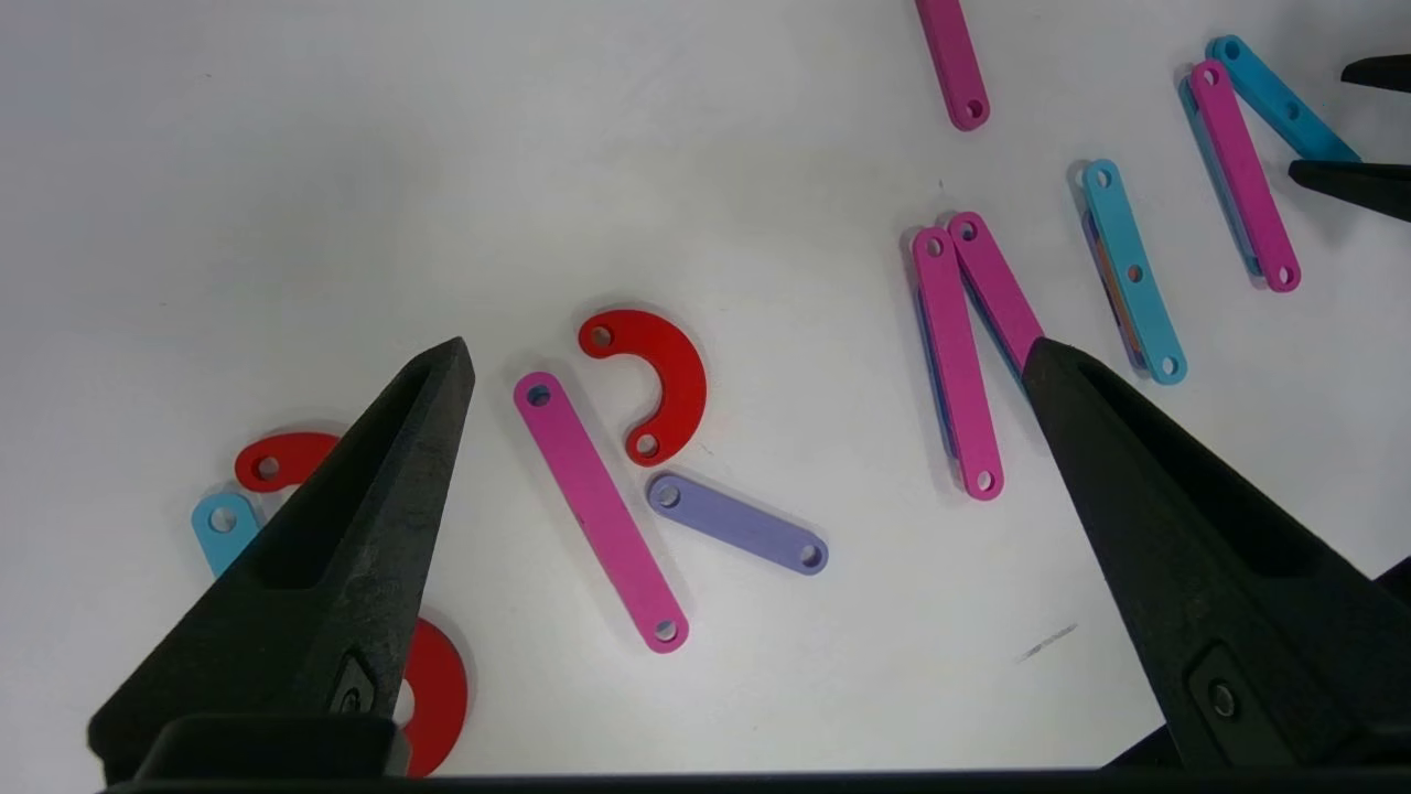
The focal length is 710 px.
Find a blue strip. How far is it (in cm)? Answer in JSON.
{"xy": [1119, 238], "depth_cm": 35.4}
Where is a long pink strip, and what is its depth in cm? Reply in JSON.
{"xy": [938, 266], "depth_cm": 32.9}
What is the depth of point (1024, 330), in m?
0.34
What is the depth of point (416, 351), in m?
0.29
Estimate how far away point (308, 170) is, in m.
0.28
